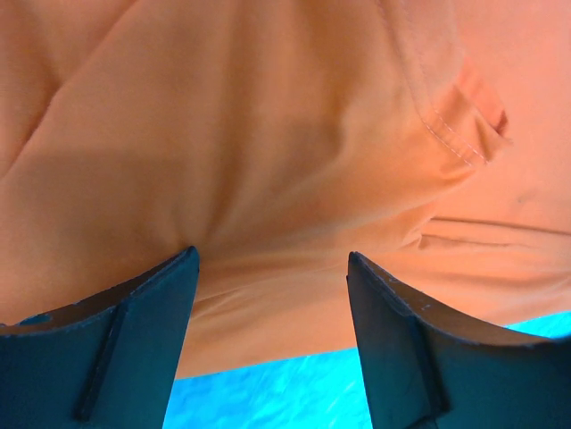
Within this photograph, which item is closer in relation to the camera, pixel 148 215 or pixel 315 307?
pixel 148 215

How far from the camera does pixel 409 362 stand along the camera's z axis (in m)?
0.07

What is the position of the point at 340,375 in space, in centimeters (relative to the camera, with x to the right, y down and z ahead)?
(4.3, 12.1, 26.5)

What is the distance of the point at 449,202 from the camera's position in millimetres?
206

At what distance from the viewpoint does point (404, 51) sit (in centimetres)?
14.1

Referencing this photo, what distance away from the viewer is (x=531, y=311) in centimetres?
30.7

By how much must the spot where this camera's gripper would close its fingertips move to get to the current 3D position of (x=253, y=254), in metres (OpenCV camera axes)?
(-0.008, -0.001, 0.009)

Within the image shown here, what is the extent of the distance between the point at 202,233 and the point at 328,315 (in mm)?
103

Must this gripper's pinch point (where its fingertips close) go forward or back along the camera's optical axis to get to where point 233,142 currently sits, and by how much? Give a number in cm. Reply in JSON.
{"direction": "back", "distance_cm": 2.0}

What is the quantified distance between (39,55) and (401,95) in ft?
0.43

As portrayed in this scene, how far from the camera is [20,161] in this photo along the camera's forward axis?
0.11m

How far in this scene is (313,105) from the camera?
13.6 centimetres

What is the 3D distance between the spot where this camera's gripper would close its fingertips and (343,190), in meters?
0.04

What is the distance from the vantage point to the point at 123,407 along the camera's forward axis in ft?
0.28

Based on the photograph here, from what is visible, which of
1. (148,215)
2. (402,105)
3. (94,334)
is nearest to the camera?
(94,334)

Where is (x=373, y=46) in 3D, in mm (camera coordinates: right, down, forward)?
(34, -65, 132)

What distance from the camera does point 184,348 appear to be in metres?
0.17

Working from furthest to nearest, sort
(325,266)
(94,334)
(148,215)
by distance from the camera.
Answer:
(325,266), (148,215), (94,334)

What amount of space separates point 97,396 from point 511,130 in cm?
22.5

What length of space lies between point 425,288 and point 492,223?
6.0 cm

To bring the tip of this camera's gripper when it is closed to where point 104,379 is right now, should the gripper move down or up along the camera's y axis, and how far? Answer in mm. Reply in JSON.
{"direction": "down", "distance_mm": 18}

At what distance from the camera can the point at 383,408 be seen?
0.10 metres

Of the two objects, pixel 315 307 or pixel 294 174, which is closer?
pixel 294 174

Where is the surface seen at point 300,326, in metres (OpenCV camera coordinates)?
(0.009, 0.065, 0.205)

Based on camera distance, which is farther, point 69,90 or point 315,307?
point 315,307

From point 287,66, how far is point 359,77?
0.03 m

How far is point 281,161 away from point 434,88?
8.1cm
